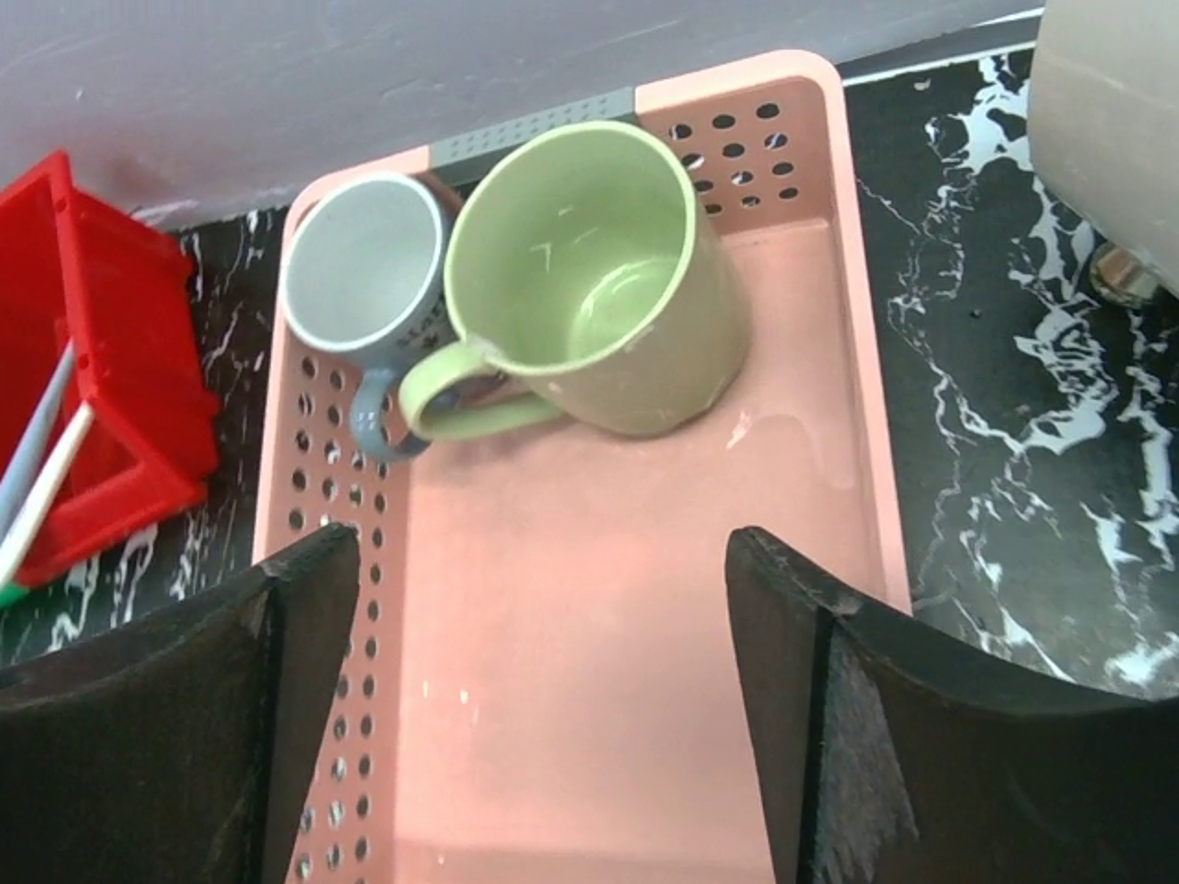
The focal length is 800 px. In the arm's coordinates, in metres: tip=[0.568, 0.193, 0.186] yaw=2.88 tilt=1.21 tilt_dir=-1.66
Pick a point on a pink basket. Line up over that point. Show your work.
Pink basket: pixel (536, 756)
Spot straight below the gripper: (733, 616)
Error right in the picture ≈ -0.080 m
Error up in the picture ≈ -0.050 m
Picture right, in the arm's axes = (cos(yaw), sin(yaw)) = (cos(2.88), sin(2.88)) = (-0.966, 0.259)
Picture up, in the arm's axes = (-sin(yaw), cos(yaw)) = (-0.259, -0.966)
Move = error right × picture right + error up × picture up = -0.080 × (-0.966, 0.259) + (-0.050) × (-0.259, -0.966) = (0.090, 0.028) m
New position = tip + move = (0.568, 0.193) + (0.090, 0.028) = (0.658, 0.221) m
Length of the move = √(0.090² + 0.028²) = 0.094 m
Lined up before moving (within 0.02 m)? 0.094 ≥ 0.02, so no
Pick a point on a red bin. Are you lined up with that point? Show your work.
Red bin: pixel (39, 275)
Spot straight below the gripper: (733, 616)
Error right in the picture ≈ -0.363 m
Error up in the picture ≈ 0.196 m
Picture right, in the arm's axes = (cos(yaw), sin(yaw)) = (cos(2.88), sin(2.88)) = (-0.966, 0.259)
Picture up, in the arm's axes = (-sin(yaw), cos(yaw)) = (-0.259, -0.966)
Move = error right × picture right + error up × picture up = -0.363 × (-0.966, 0.259) + 0.196 × (-0.259, -0.966) = (0.300, -0.283) m
New position = tip + move = (0.568, 0.193) + (0.300, -0.283) = (0.868, -0.090) m
Length of the move = √(0.300² + (-0.283)²) = 0.412 m
Lined up (within 0.02 m)? 0.412 ≥ 0.02, so no
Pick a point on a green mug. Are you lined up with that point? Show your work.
Green mug: pixel (592, 286)
Spot straight below the gripper: (733, 616)
Error right in the picture ≈ -0.048 m
Error up in the picture ≈ 0.136 m
Picture right, in the arm's axes = (cos(yaw), sin(yaw)) = (cos(2.88), sin(2.88)) = (-0.966, 0.259)
Picture up, in the arm's axes = (-sin(yaw), cos(yaw)) = (-0.259, -0.966)
Move = error right × picture right + error up × picture up = -0.048 × (-0.966, 0.259) + 0.136 × (-0.259, -0.966) = (0.011, -0.144) m
New position = tip + move = (0.568, 0.193) + (0.011, -0.144) = (0.579, 0.049) m
Length of the move = √(0.011² + (-0.144)²) = 0.144 m
Lined up (within 0.02 m)? 0.144 ≥ 0.02, so no
